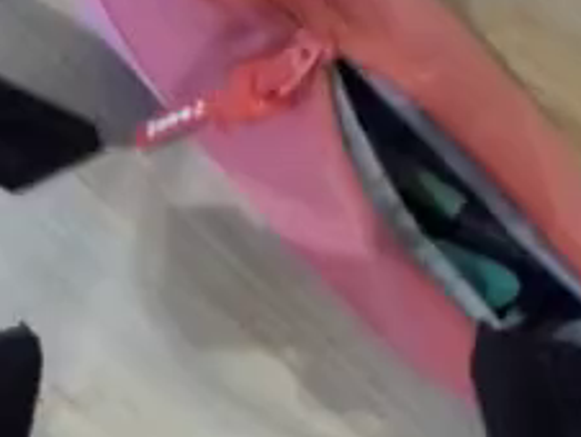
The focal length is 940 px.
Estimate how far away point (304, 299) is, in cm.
36.9
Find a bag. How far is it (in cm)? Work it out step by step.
Position in the image: (299, 78)
Opposite edges: (275, 229), (450, 13)
Apparent span = √((450 − 275)² + (229 − 13)²) = 278 px
True span ≈ 8.0 cm
Depth = focal length × true span / apparent span = 940 × 8.0 / 278 = 27.1 cm
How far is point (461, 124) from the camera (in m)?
0.258
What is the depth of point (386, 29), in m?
0.255
